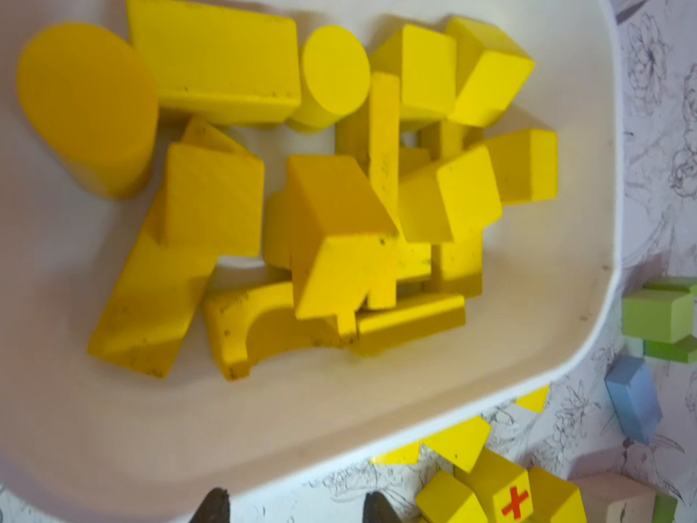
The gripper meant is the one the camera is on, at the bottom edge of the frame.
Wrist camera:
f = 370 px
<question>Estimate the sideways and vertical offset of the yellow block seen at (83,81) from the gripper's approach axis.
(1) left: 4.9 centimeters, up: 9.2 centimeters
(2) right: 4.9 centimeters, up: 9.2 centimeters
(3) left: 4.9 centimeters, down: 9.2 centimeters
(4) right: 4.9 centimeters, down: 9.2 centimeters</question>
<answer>1</answer>
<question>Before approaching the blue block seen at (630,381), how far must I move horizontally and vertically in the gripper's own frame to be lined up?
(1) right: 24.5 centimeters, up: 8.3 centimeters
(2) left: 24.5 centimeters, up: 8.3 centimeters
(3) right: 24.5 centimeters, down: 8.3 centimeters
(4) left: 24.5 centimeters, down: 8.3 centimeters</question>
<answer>3</answer>
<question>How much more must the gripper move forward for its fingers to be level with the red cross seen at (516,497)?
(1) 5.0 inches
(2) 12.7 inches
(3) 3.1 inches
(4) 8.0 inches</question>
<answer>3</answer>
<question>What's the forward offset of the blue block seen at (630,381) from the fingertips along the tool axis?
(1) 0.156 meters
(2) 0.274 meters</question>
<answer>1</answer>
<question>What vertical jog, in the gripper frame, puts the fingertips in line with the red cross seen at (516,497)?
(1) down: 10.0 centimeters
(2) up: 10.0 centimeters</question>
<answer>1</answer>
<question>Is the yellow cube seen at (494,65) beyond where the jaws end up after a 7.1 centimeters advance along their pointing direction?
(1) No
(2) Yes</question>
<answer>2</answer>
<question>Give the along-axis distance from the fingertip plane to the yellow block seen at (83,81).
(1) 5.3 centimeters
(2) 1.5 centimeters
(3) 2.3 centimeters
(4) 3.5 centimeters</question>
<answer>4</answer>
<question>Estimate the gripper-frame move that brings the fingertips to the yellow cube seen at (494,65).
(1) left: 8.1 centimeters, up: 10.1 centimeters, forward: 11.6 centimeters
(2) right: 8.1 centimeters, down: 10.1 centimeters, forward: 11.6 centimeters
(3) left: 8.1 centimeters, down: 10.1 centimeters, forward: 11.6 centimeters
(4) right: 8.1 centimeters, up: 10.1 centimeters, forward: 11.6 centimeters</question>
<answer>4</answer>
